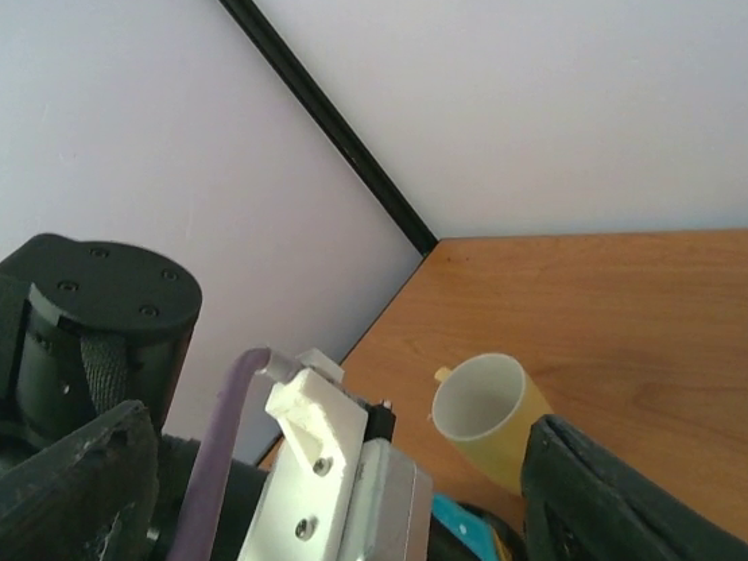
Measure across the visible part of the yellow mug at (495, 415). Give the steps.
Real size ≈ 7.5 cm
Opposite edges: (459, 452), (532, 379)
Size in pixels = √((532 - 459)² + (452 - 379)²) = 103 px
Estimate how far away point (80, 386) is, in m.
0.17
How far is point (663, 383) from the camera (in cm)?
42.5
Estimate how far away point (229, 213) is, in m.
0.77
